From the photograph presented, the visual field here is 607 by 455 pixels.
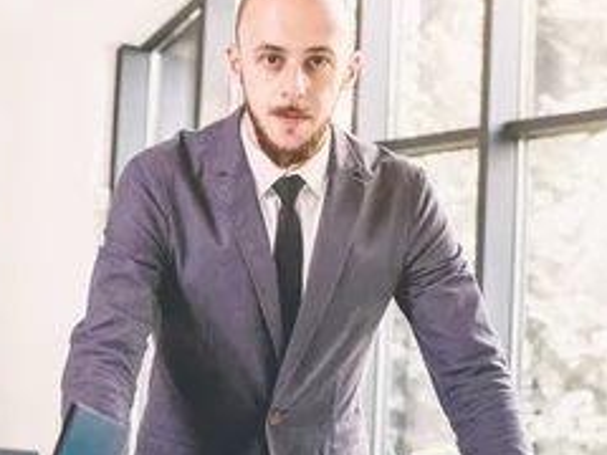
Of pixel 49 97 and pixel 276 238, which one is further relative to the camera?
pixel 49 97

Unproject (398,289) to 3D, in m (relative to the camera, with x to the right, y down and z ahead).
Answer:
(0.12, 0.08, 2.40)

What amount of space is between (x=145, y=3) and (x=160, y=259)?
5580mm

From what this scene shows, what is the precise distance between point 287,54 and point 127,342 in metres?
0.37

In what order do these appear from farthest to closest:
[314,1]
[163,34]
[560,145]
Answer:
[163,34], [560,145], [314,1]

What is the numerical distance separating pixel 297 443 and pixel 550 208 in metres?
3.58

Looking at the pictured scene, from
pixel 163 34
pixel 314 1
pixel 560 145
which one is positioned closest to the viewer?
pixel 314 1

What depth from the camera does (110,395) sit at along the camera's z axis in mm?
2056

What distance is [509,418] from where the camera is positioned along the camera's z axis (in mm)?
2246

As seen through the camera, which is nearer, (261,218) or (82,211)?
(261,218)

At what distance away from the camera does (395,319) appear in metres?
6.32

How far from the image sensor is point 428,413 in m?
6.05

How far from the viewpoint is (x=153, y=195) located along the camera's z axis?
2.28 m

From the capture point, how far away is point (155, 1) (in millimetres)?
7712

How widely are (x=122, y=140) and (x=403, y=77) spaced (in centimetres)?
187

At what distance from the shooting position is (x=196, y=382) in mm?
2273

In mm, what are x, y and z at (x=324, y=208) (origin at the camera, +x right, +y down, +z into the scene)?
(26, -23, 2290)

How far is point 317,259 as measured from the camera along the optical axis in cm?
226

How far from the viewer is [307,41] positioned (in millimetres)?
2085

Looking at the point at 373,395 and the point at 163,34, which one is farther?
the point at 163,34

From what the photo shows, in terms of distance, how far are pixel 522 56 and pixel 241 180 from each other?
3733 mm

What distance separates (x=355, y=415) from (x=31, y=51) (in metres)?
6.52

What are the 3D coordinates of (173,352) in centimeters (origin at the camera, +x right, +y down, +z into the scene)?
(-16, 16, 230)
